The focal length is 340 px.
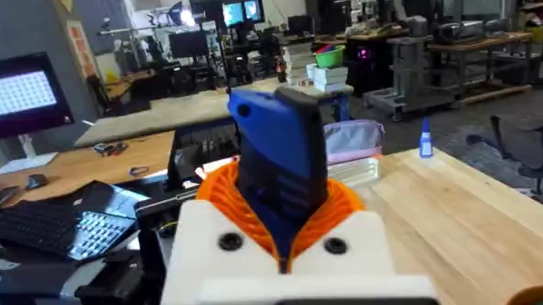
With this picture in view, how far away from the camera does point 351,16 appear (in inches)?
215.58

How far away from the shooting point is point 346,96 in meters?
2.596

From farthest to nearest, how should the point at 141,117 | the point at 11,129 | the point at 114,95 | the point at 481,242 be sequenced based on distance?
the point at 114,95 → the point at 141,117 → the point at 11,129 → the point at 481,242

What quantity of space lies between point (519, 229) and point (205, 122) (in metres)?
1.810

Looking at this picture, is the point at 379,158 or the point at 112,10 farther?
the point at 112,10

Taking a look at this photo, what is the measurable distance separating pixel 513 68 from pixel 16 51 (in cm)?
549.9

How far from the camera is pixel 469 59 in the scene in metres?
4.851

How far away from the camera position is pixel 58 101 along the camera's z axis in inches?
65.53

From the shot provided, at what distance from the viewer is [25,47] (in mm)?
2589

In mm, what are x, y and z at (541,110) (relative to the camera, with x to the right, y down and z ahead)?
(2913, -452, 3591)

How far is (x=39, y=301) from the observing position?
0.363m

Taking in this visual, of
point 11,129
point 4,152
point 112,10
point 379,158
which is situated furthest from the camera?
point 112,10

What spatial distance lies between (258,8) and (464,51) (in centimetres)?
341.9

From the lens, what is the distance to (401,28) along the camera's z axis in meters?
4.527

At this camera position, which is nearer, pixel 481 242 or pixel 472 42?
pixel 481 242

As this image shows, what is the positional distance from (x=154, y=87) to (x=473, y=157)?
3.104 m

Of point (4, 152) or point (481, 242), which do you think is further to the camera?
point (4, 152)

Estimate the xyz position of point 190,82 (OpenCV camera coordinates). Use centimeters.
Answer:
(-71.7, -62.1, 297.5)

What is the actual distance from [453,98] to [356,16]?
7.215 ft

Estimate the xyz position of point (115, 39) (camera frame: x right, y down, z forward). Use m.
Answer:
(-2.534, -1.835, 5.496)

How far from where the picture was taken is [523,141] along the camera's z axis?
64.04 inches

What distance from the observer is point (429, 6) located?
15.374 feet

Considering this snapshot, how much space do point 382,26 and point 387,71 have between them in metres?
0.660
